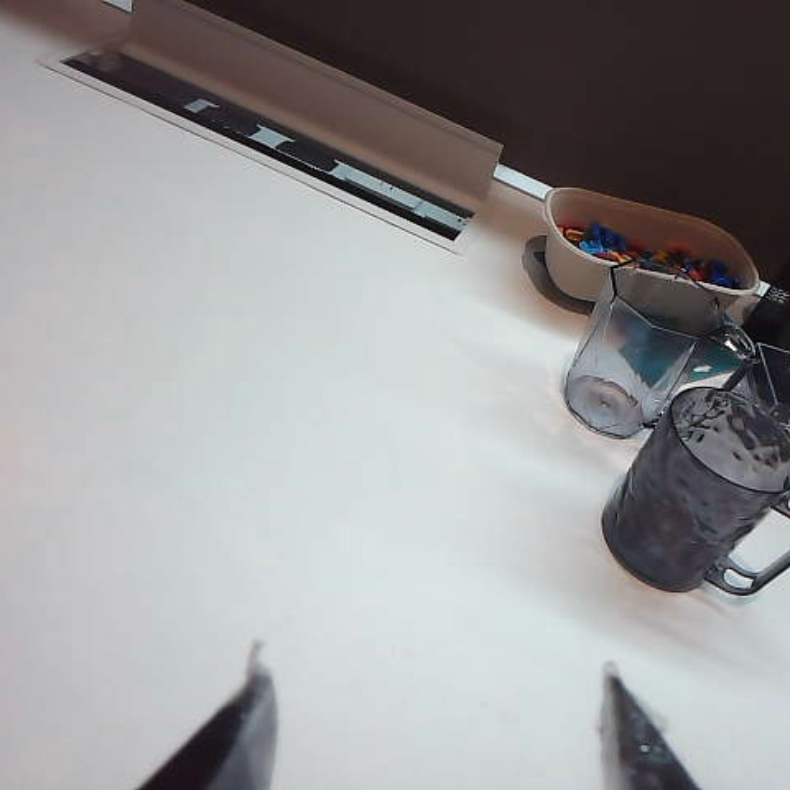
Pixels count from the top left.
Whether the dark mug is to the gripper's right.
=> Yes
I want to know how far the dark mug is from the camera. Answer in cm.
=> 44.5 cm
